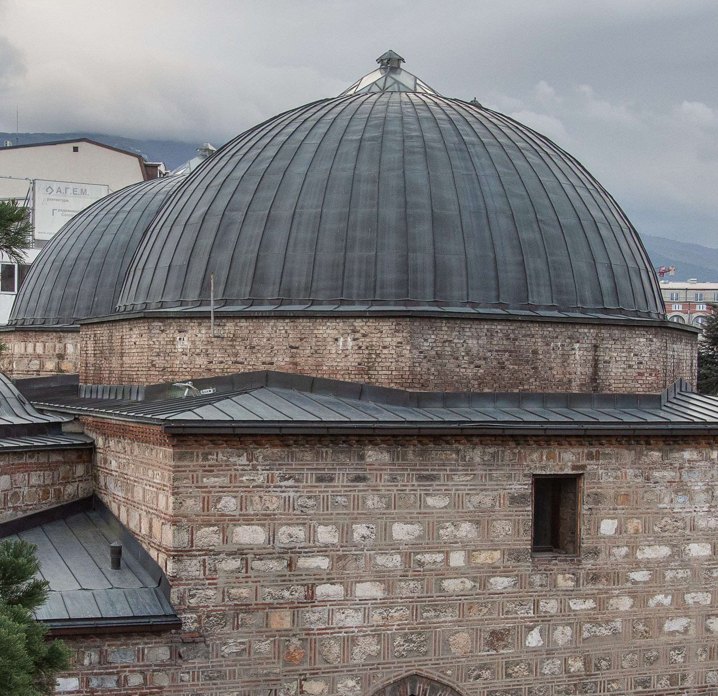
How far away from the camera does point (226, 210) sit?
13593mm

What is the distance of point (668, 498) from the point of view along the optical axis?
1145 centimetres

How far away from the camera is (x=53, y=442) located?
12370 mm

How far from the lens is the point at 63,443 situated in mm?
12402

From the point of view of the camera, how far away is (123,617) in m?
9.47

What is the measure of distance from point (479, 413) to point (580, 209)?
394cm

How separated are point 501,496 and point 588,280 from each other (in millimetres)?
3607

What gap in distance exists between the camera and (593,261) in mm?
13411

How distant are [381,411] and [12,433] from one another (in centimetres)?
442

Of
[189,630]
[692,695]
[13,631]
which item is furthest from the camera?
[692,695]

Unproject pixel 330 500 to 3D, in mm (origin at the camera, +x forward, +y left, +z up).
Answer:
(10121, 262, -1407)

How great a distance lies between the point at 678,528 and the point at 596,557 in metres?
1.02

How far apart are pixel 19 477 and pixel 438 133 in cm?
657

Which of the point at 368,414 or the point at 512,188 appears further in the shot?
the point at 512,188

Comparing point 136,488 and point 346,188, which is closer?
point 136,488

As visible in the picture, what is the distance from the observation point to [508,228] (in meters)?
13.1

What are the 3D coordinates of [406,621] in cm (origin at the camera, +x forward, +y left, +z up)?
(1034, -45, -259)

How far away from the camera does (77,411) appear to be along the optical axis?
1250cm

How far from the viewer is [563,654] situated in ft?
35.9

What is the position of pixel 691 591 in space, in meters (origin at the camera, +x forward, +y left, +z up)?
(11.50, -3.47, -2.55)

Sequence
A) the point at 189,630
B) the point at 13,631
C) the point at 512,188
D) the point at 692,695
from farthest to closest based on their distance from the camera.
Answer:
1. the point at 512,188
2. the point at 692,695
3. the point at 189,630
4. the point at 13,631

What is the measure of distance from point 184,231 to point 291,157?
1.62 metres

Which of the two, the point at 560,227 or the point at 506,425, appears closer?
the point at 506,425
